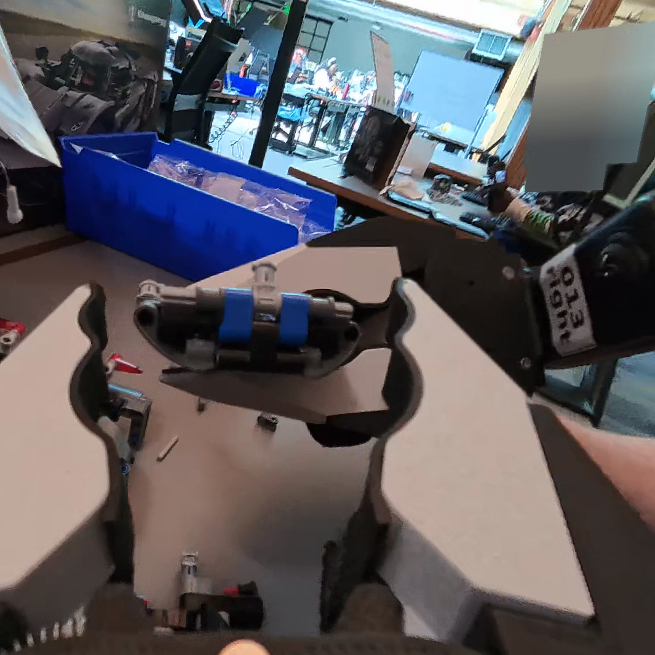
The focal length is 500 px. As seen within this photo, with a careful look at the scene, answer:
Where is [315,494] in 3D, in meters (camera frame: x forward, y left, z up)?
(0.324, 0.011, -0.109)

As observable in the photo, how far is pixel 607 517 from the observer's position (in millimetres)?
76

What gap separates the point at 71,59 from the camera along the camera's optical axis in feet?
1.577

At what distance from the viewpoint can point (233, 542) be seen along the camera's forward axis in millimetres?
268

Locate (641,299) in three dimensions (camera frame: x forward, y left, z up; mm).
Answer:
(167, -91, 8)

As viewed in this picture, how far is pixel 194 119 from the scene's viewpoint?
262.4 centimetres

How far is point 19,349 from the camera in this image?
0.303 ft

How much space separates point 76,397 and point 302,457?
11.00 inches

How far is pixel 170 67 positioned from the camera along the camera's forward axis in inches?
114.16

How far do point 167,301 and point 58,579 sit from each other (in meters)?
0.084

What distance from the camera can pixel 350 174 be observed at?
2113 mm

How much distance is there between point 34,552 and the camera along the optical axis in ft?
0.192

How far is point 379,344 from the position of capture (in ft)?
0.680

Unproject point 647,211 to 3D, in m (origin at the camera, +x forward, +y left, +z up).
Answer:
(0.161, -0.089, 0.033)
